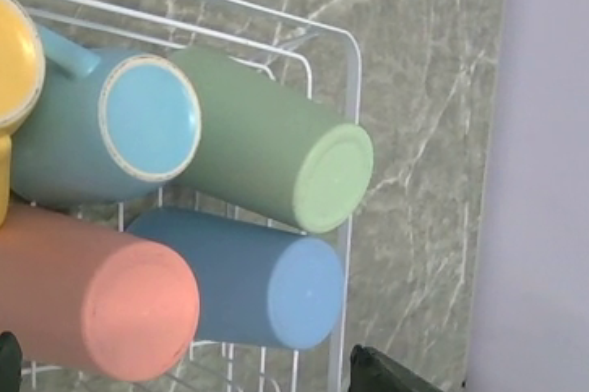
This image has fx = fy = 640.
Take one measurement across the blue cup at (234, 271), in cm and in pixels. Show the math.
True span ≈ 6.8 cm
Endpoints: (219, 341), (245, 222)
Span in pixels = sqrt((245 - 219)^2 + (341 - 222)^2) = 122 px
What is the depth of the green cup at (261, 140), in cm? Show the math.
True span ≈ 6.7 cm
Endpoints: (237, 205), (282, 87)
Span in pixels = sqrt((282 - 237)^2 + (205 - 87)^2) = 126 px
Distance = focal length * true span / span in pixels = 640 * 6.7 / 126 = 34.0 cm
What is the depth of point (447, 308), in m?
0.762
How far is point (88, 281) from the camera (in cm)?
25.4
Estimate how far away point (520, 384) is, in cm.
82.6
